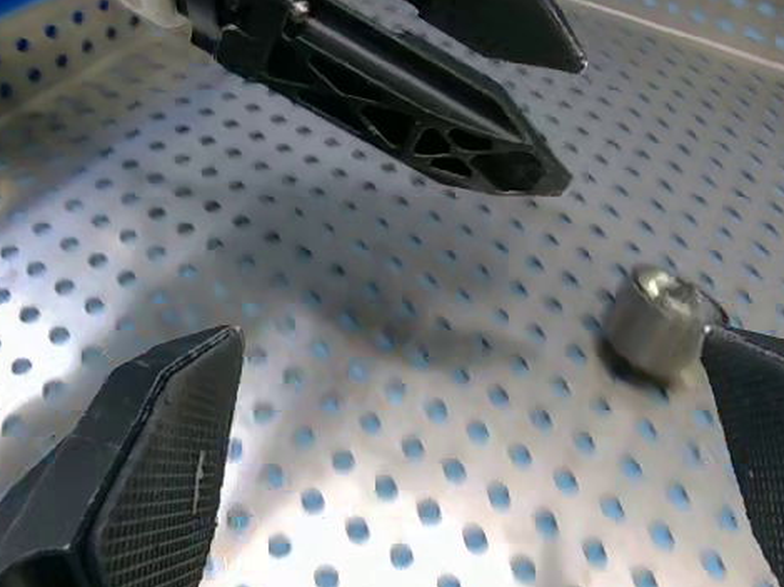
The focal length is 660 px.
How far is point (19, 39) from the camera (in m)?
0.280
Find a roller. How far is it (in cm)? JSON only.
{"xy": [653, 321], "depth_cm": 21.3}
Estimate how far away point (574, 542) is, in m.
0.183
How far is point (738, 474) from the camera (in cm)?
9.1
